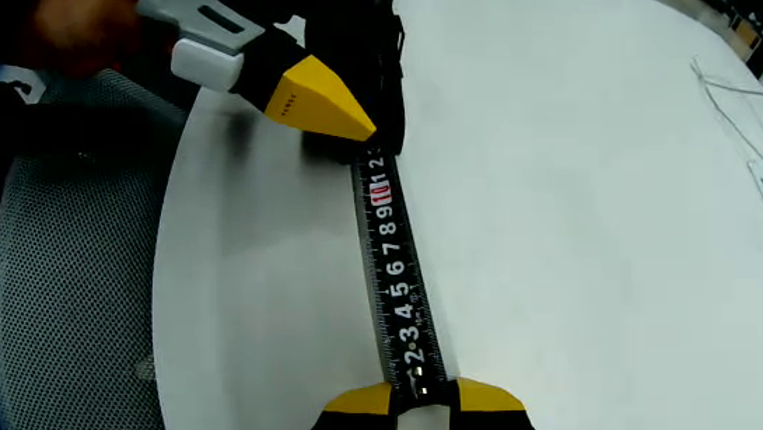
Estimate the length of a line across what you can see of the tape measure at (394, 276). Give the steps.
Real size: about 2.2 cm
Endpoints: (368, 283), (420, 270)
Size in the image = sqrt((420 - 368)^2 + (283 - 270)^2) = 54 px
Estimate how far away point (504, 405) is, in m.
0.079
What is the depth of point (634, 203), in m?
0.153
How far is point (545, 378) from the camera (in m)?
0.120
